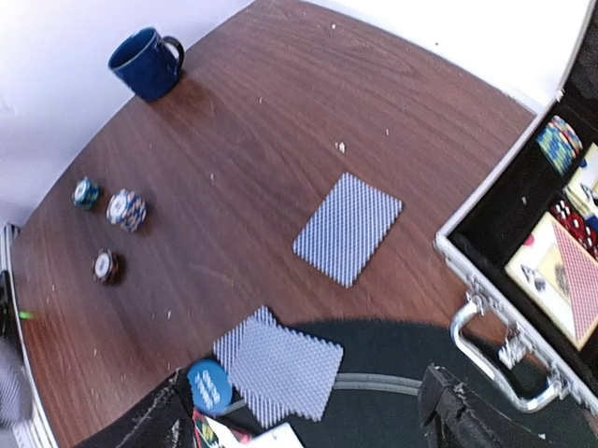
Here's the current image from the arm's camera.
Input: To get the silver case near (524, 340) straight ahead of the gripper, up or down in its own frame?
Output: Go down.
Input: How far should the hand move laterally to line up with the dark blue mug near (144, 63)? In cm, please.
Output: I'd say 22.1 centimetres to the left.
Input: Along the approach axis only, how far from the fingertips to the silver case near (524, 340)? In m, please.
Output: 0.063 metres or so.
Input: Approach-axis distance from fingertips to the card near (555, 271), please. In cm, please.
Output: Still 9.2 centimetres.
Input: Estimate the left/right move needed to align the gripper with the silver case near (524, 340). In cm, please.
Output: Roughly 15.2 centimetres to the right.
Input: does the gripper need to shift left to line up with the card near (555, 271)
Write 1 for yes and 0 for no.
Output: 0
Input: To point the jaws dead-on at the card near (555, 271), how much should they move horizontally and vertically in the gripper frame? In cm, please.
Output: You'd move 18.8 centimetres to the right and 2.2 centimetres down.
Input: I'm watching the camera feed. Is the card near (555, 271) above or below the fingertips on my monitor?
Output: In the image, the card near (555, 271) is above the fingertips.
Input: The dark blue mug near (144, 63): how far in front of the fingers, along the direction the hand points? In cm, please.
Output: 35.4 centimetres from the fingertips.
